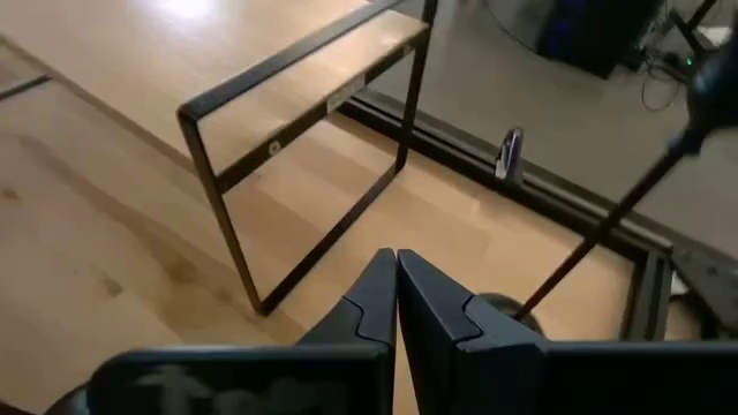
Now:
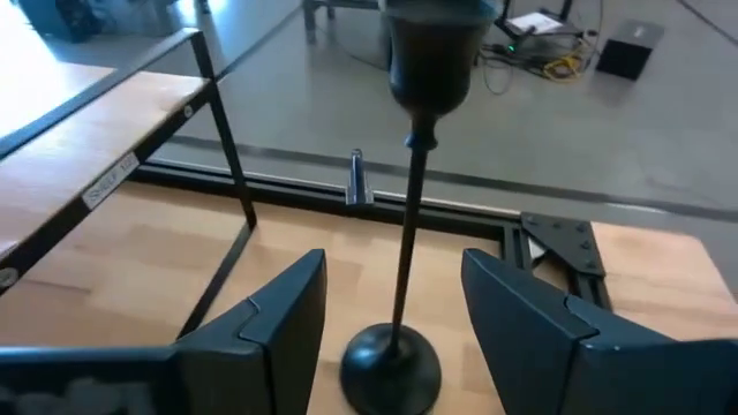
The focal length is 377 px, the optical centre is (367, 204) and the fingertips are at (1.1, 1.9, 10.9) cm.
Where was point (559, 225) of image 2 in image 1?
[716, 271]
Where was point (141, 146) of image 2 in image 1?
[369, 72]
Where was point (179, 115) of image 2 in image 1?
[399, 52]
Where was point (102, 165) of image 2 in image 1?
[343, 79]
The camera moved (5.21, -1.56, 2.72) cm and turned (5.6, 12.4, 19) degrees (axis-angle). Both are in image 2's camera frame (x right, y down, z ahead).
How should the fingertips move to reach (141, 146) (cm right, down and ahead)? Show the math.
Same point in image 1: (369, 72)
Lens distortion: small
Corrected for the turn = (369, 72) rotated by (-5.6, -12.4, -19) degrees = (251, 128)
Parallax in x = 251 − 141 = 110 px
Pixels from centre = 251 − 367 = -116 px
Depth = (focal length × move right − pixels from centre × move ahead) ÷ parallax = (377 × 5.21 − (-116) × 2.72) ÷ 110 = (1964.17 − (-315.52)) ÷ 110 = 2279.69 ÷ 110 = 20.7 cm
Right of the camera ≈ -12.6 cm
Down from the camera ≈ -3.2 cm
From the fingertips = (right, down, depth) − fingertips = (-12.6, -3.2, 20.7) − (1.1, 1.9, 10.9) = (-13.7, -5.1, 9.8) cm
Between the fingers? no
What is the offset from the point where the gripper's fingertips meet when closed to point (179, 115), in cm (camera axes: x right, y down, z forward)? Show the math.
Same point in image 1: (399, 52)
Lens distortion: small
Corrected for the turn = (399, 52) rotated by (-5.6, -12.4, -19) degrees = (274, 102)
Parallax in x = 274 − 179 = 95 px
Pixels from centre = 274 − 367 = -93 px
Depth = (focal length × move right − pixels from centre × move ahead) ÷ parallax = (377 × 5.21 − (-93) × 2.72) ÷ 95 = (1964.17 − (-252.96)) ÷ 95 = 2217.13 ÷ 95 = 23.3 cm
Right of the camera ≈ -11.8 cm
Down from the camera ≈ -5.5 cm
From the fingertips = (right, down, depth) − fingertips = (-11.8, -5.5, 23.3) − (1.1, 1.9, 10.9) = (-12.9, -7.4, 12.4) cm
Between the fingers? no
